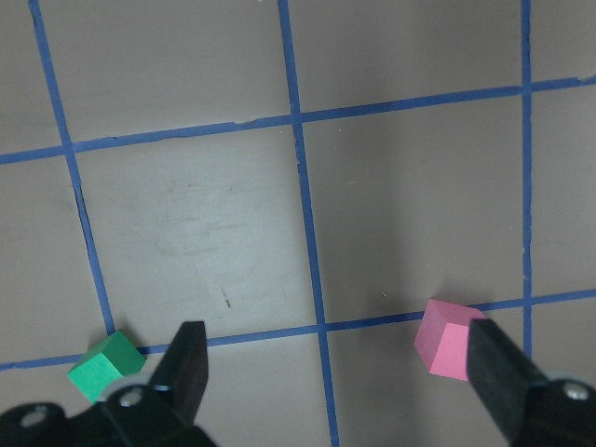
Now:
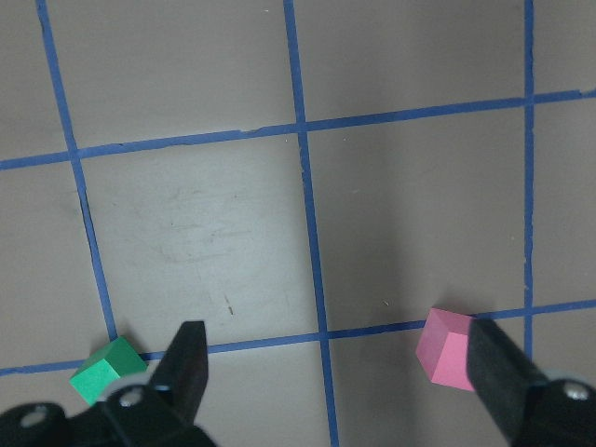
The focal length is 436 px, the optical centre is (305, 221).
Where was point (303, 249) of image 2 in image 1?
[299, 241]
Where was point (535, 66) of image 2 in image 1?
[532, 54]
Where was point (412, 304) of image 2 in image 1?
[410, 296]
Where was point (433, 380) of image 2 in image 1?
[432, 371]
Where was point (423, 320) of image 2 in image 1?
[421, 312]
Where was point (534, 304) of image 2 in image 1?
[533, 295]
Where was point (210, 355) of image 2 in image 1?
[209, 350]
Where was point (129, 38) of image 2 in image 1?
[122, 30]
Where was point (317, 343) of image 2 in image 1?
[315, 335]
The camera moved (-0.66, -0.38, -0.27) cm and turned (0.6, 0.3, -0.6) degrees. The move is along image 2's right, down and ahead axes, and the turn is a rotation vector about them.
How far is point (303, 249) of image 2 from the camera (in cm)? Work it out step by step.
Same point in image 1: (299, 241)
Lens distortion: small
With the camera's turn undone = (299, 241) rotated by (-0.6, -0.3, 0.6) degrees = (296, 246)
Shift in x = 296 - 303 = -7 px, too small to triangulate
Depth by eye ≈ 48.0 cm
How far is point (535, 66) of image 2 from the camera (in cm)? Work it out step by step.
Same point in image 1: (532, 54)
Lens distortion: small
With the camera's turn undone = (532, 54) rotated by (-0.6, -0.3, 0.6) degrees = (530, 62)
Shift in x = 530 - 535 = -5 px, too small to triangulate
Depth by eye ≈ 44.7 cm
